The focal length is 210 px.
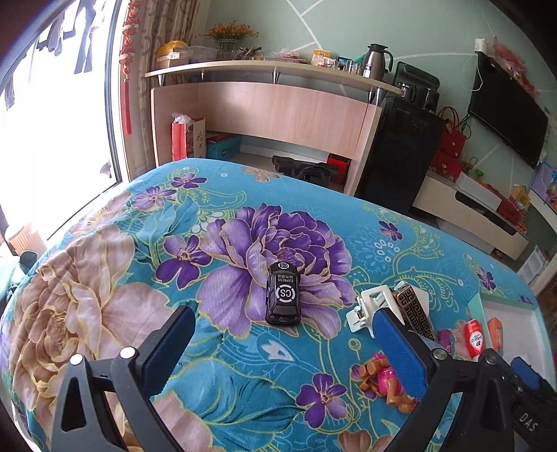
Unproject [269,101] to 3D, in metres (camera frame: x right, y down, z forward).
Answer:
(-0.081, -0.932, 1.155)

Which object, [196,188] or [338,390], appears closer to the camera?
[338,390]

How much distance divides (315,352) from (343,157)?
1396 millimetres

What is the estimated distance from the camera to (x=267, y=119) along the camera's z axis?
1.24 metres

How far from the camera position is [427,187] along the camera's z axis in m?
1.05

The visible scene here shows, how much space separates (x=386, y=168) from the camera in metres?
1.06

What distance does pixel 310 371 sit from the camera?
0.16 meters

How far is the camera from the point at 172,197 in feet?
1.01

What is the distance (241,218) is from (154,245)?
0.13 metres

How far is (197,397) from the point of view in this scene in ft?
0.41

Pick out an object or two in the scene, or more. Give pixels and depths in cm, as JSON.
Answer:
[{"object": "brown patterned bar", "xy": [414, 309], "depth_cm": 18.4}, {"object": "black toy car", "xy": [283, 294], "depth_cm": 18.8}, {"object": "white clip", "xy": [370, 307], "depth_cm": 19.4}]

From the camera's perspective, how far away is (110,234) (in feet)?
0.71

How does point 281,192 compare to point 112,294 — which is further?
point 281,192

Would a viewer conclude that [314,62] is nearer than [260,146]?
Yes

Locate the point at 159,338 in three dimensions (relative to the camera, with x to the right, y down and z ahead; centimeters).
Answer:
(-5.3, 4.0, 7.5)

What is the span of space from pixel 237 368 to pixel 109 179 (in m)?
1.76

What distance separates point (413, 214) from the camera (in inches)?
50.35

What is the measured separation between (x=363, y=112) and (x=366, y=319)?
1290 millimetres
